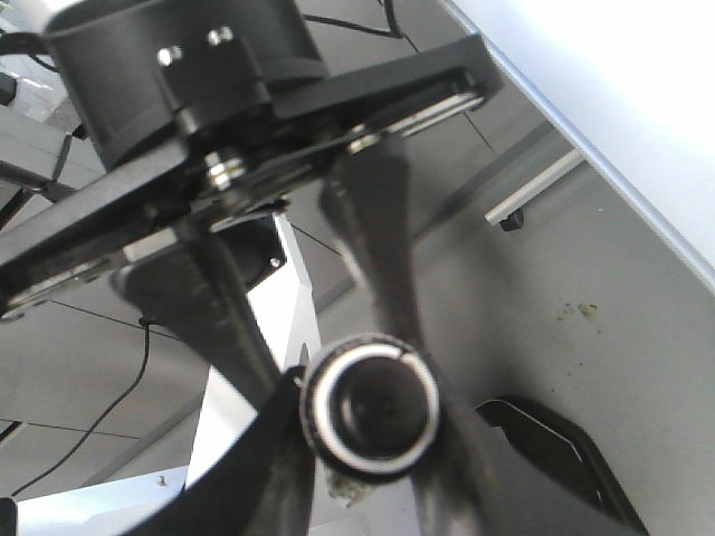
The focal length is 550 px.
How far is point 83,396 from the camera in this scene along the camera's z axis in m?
1.29

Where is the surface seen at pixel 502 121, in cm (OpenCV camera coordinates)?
(29.1, -26.3, 108.4)

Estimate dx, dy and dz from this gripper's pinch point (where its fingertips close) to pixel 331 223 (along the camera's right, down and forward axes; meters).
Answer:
(-0.010, -0.041, 0.042)

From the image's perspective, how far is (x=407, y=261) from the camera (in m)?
0.16

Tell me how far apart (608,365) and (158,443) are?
1195 mm

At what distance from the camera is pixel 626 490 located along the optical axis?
0.91 m

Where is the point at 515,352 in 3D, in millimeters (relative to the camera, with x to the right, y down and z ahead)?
(320, 193, 1095)

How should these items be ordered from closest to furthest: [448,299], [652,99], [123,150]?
[123,150]
[652,99]
[448,299]

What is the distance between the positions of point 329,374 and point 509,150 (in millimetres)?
1149

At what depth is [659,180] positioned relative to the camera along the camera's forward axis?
41.4 cm

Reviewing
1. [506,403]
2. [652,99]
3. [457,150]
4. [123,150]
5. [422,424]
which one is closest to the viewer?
[422,424]

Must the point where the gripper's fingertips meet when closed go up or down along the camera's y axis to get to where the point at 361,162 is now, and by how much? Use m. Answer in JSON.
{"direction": "up", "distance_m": 0.058}

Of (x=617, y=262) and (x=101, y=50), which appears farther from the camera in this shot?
(x=617, y=262)

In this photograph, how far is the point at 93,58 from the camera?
0.467 feet

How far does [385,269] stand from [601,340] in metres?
0.97

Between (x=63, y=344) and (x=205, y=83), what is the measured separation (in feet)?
3.86

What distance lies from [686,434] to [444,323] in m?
0.48

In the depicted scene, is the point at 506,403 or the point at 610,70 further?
the point at 506,403

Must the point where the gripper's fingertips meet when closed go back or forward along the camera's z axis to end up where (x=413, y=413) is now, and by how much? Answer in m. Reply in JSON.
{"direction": "back", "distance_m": 0.030}

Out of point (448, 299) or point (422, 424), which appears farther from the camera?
point (448, 299)

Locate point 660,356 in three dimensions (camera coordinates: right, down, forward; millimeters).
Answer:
(518, 172, 938)

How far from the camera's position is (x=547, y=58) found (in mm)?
498

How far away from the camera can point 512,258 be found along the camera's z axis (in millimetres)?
1163

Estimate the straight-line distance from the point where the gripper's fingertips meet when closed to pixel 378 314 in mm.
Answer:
46

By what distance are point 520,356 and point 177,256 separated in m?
1.03

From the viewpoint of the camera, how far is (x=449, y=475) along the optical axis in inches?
2.97

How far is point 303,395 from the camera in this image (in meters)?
0.09
